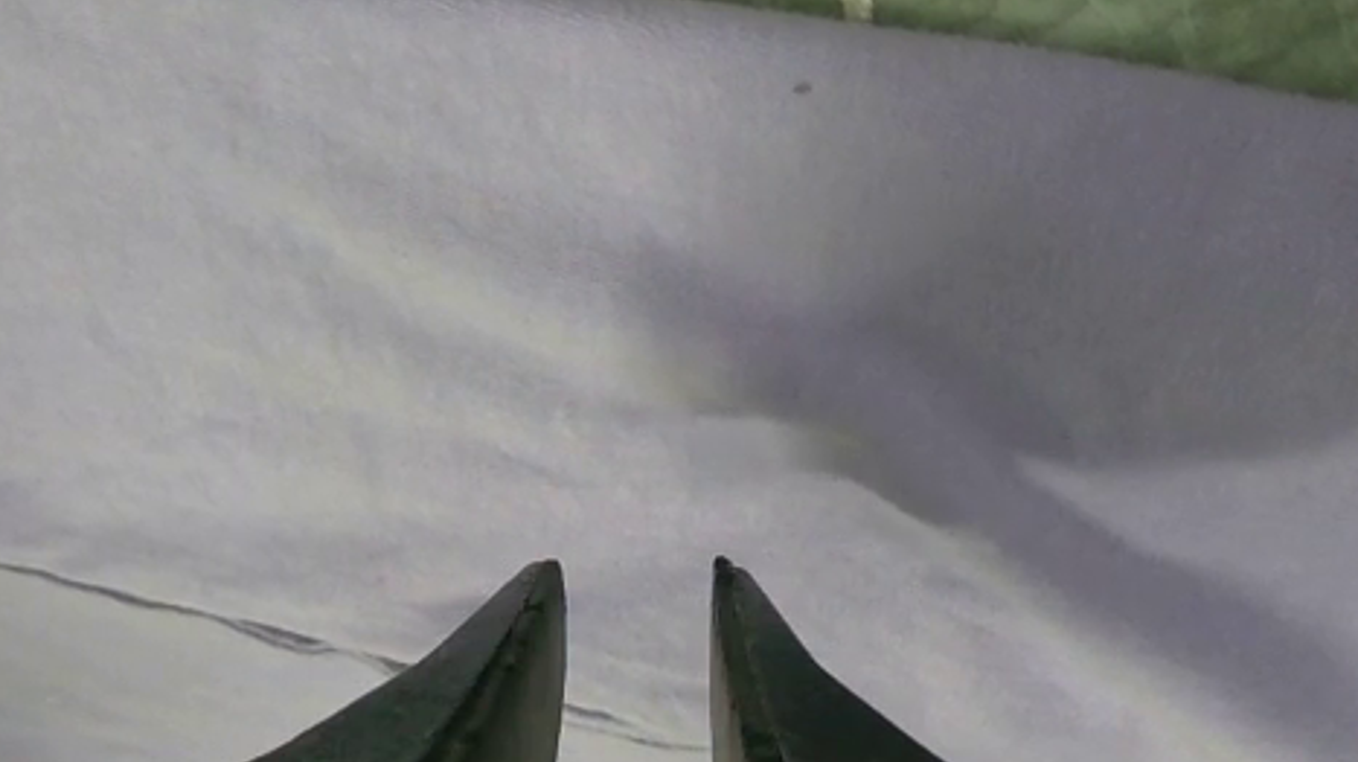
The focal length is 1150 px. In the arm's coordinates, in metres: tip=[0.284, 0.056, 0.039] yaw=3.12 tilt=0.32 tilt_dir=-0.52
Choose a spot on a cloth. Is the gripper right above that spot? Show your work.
Cloth: at (196, 309)
Spot straight below the gripper: (694, 449)
Error right in the picture ≈ -0.080 m
Error up in the picture ≈ 0.011 m
Picture right, in the arm's axes = (cos(yaw), sin(yaw)) = (cos(3.12), sin(3.12)) = (-1.000, 0.022)
Picture up, in the arm's axes = (-sin(yaw), cos(yaw)) = (-0.022, -1.000)
Move = error right · picture right + error up · picture up = -0.080 · (-1.000, 0.022) + 0.011 · (-0.022, -1.000) = (0.080, -0.013) m
New position = tip + move = (0.284, 0.056) + (0.080, -0.013) = (0.364, 0.043) m
Length of the move = √(0.080² + (-0.013)²) = 0.081 m
Lined up (within 0.02 m)? 0.081 ≥ 0.02, so no
